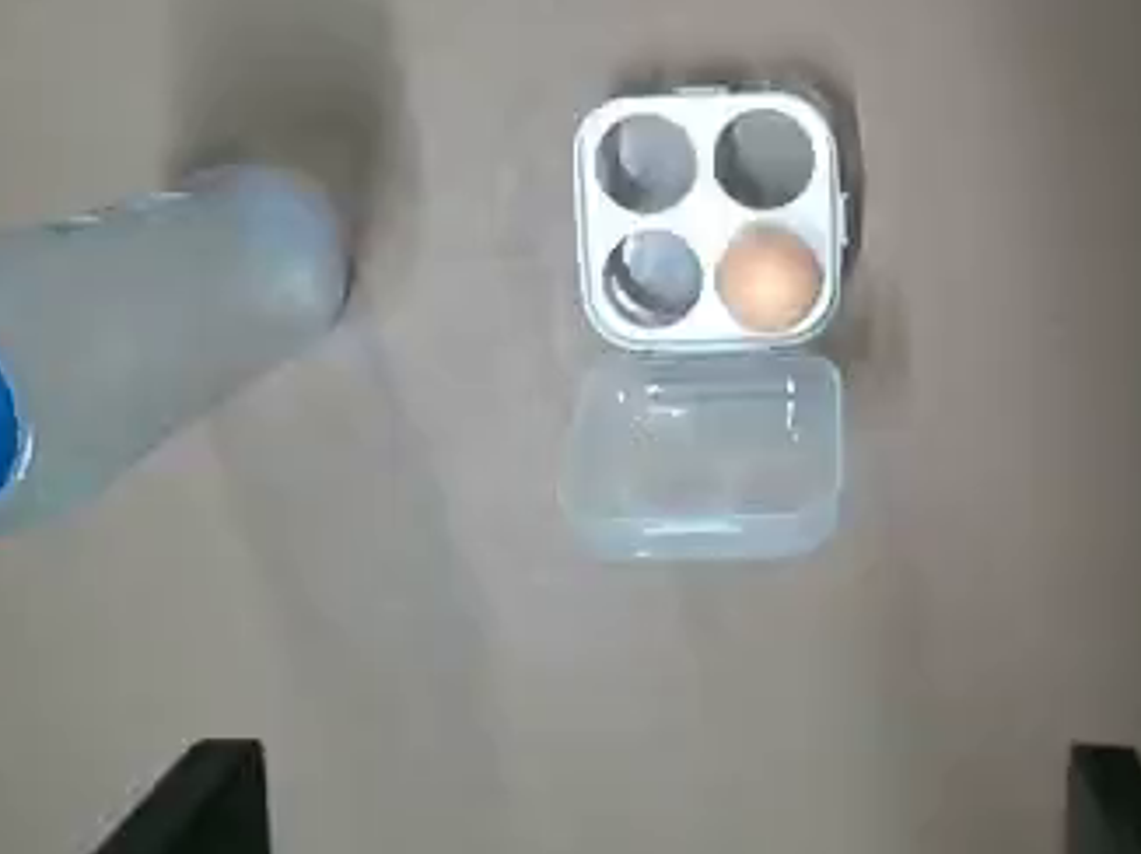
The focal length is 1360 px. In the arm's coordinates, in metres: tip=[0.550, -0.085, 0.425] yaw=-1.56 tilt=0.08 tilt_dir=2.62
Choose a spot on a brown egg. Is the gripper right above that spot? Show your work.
Brown egg: pixel (768, 271)
Going straight down, the gripper lands at: (783, 261)
Offset right in the picture ≈ -0.006 m
Offset up in the picture ≈ -0.003 m
Picture right, in the arm's axes = (cos(yaw), sin(yaw)) = (cos(-1.56), sin(-1.56)) = (0.011, -1.000)
Picture up, in the arm's axes = (-sin(yaw), cos(yaw)) = (1.000, 0.011)
Move = offset right · picture right + offset up · picture up = -0.006 · (0.011, -1.000) + (-0.003) · (1.000, 0.011) = (-0.003, 0.006) m
Goal = tip + move = (0.550, -0.085) + (-0.003, 0.006) = (0.547, -0.079) m
Length of the move = √((-0.003)² + 0.006²) = 0.007 m
Lined up (within 0.02 m)? 0.007 < 0.02, so yes
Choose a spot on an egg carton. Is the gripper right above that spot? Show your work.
Egg carton: pixel (684, 166)
Going straight down, the gripper lands at: (783, 261)
Offset right in the picture ≈ -0.041 m
Offset up in the picture ≈ 0.035 m
Picture right, in the arm's axes = (cos(yaw), sin(yaw)) = (cos(-1.56), sin(-1.56)) = (0.011, -1.000)
Picture up, in the arm's axes = (-sin(yaw), cos(yaw)) = (1.000, 0.011)
Move = offset right · picture right + offset up · picture up = -0.041 · (0.011, -1.000) + 0.035 · (1.000, 0.011) = (0.035, 0.041) m
Goal = tip + move = (0.550, -0.085) + (0.035, 0.041) = (0.585, -0.044) m
Length of the move = √(0.035² + 0.041²) = 0.054 m
Lined up (within 0.02 m)? 0.054 ≥ 0.02, so no
